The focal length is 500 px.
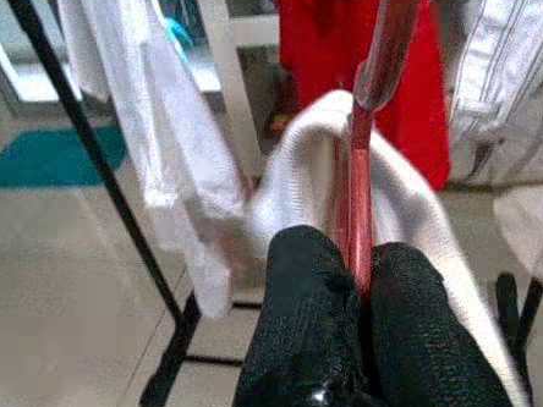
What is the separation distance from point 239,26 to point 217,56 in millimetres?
90

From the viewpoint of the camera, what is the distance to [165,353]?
0.997 metres

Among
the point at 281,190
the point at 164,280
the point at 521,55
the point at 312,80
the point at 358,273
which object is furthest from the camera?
the point at 164,280

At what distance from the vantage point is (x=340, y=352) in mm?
59

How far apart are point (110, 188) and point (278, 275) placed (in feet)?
2.416

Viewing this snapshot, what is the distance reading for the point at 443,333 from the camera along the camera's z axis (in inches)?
2.48

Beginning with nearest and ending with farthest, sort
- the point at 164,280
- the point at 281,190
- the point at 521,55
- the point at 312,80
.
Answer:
the point at 281,190 → the point at 521,55 → the point at 312,80 → the point at 164,280

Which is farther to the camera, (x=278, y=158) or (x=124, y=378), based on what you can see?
(x=124, y=378)

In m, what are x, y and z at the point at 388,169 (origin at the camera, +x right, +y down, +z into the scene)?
(0.029, -0.008, 0.119)

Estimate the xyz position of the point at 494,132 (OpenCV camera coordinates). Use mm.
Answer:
(226, -72, 485)

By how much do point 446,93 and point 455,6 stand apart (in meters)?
0.124

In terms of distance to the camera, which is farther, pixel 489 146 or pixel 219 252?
pixel 219 252

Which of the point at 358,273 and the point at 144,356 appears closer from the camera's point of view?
the point at 358,273

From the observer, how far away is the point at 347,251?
0.090m

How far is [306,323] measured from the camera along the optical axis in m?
0.063

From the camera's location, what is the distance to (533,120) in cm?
49.1

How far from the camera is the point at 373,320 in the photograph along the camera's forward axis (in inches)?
2.88

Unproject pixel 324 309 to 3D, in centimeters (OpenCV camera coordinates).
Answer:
(0.7, 1.4, 6.6)

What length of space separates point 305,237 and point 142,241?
2.568 feet

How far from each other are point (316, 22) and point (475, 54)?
212mm

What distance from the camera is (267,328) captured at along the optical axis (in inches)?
2.61

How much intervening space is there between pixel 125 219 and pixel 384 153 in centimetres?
72.9

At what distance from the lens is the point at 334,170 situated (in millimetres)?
131
